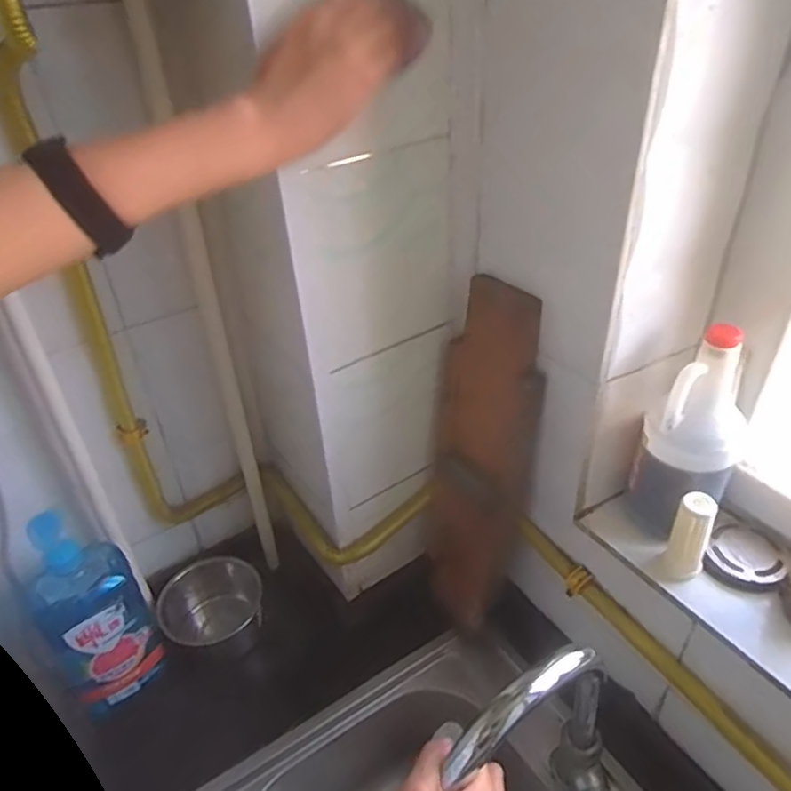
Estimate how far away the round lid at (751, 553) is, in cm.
60.7
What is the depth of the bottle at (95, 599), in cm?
71.5
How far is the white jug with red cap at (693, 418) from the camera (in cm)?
58.9
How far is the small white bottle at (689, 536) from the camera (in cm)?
57.6
